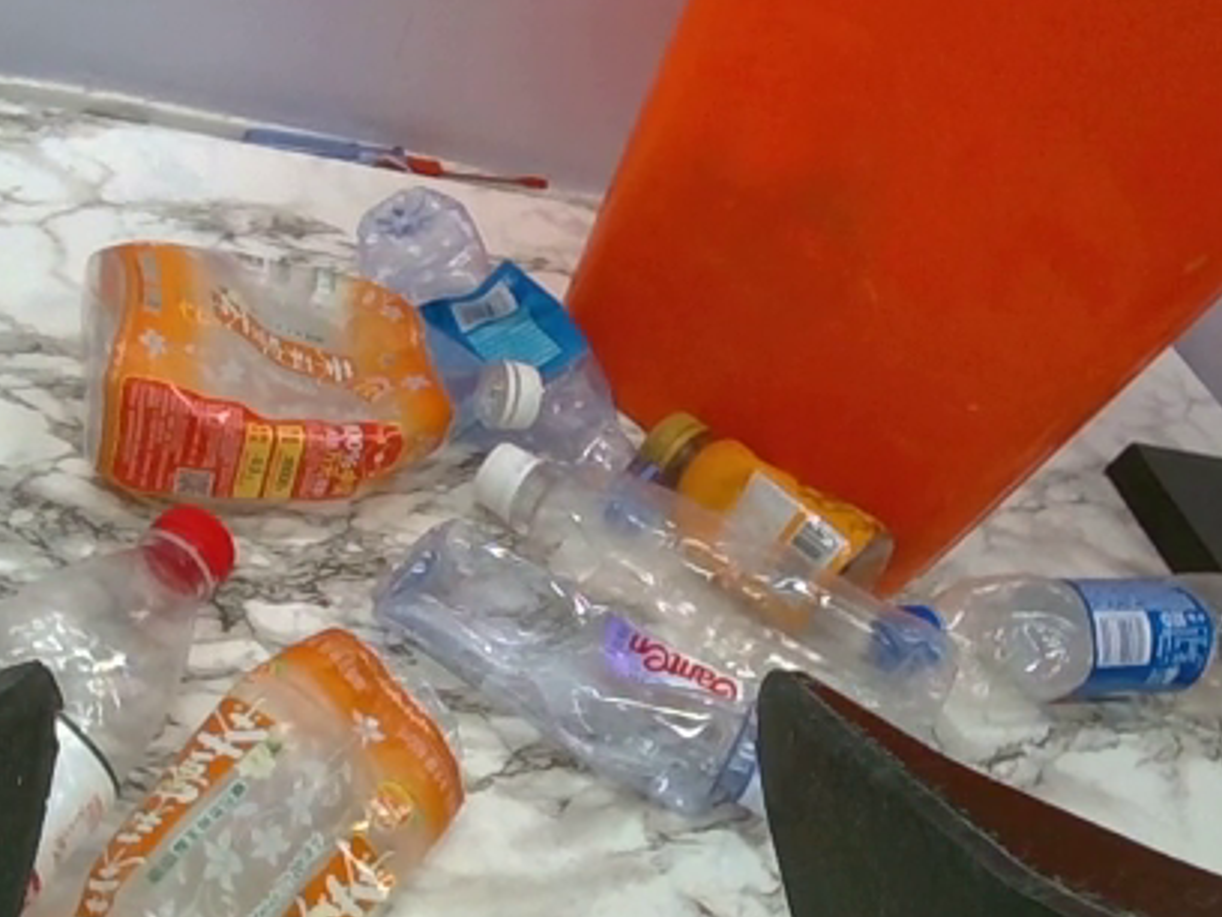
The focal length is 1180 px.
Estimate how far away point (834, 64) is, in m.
0.464
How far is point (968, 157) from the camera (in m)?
0.449
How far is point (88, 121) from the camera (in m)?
0.631
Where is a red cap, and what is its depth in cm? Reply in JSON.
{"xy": [193, 525], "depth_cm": 41.3}
